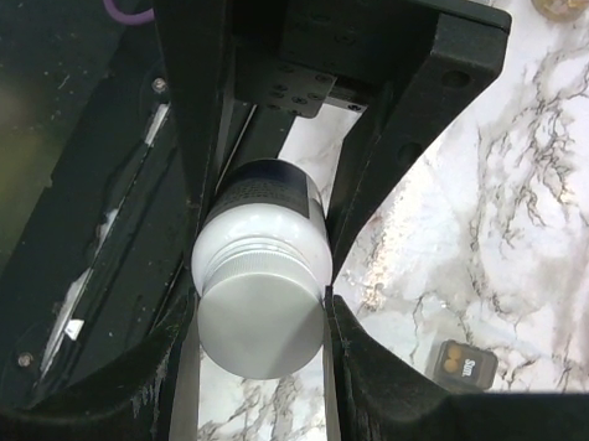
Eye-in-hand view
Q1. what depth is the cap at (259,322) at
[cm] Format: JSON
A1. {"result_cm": 14.2}

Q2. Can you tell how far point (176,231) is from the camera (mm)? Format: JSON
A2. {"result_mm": 384}

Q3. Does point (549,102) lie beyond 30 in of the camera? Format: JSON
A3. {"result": false}

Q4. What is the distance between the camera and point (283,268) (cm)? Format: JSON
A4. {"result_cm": 14.0}

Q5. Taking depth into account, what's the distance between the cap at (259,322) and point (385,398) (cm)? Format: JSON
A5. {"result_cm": 7.2}

